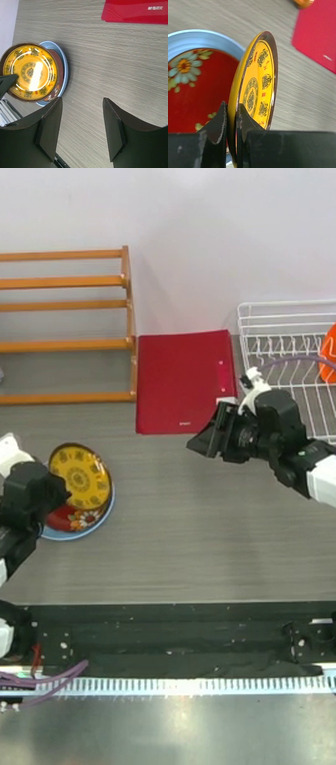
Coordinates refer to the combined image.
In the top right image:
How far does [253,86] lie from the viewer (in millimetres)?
185

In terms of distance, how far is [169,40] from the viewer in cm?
20.1

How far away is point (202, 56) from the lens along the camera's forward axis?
0.227 metres

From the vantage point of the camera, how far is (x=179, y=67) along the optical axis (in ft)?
0.698

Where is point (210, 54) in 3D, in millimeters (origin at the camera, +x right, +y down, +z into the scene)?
(-62, -42, 231)

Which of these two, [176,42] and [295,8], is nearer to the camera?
[176,42]

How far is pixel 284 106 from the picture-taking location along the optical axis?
0.322 meters

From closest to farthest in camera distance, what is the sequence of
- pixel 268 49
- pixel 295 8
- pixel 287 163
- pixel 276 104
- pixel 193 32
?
1. pixel 287 163
2. pixel 268 49
3. pixel 193 32
4. pixel 276 104
5. pixel 295 8

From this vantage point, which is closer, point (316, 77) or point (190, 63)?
point (190, 63)

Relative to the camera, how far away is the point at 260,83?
0.209 m

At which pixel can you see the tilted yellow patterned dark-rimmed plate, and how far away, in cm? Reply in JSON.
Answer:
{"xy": [259, 87], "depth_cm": 20.8}

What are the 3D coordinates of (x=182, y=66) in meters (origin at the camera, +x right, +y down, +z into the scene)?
(-0.096, -0.025, 0.215)

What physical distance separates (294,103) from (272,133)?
1.027ft

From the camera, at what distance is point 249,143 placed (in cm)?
3.9

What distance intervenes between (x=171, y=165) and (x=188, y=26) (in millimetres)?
250

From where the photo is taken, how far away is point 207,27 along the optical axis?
257 mm

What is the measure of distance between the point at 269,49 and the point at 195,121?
0.140m

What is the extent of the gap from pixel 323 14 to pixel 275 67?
279 mm

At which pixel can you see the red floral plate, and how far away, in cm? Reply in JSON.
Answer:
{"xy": [183, 99], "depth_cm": 21.4}
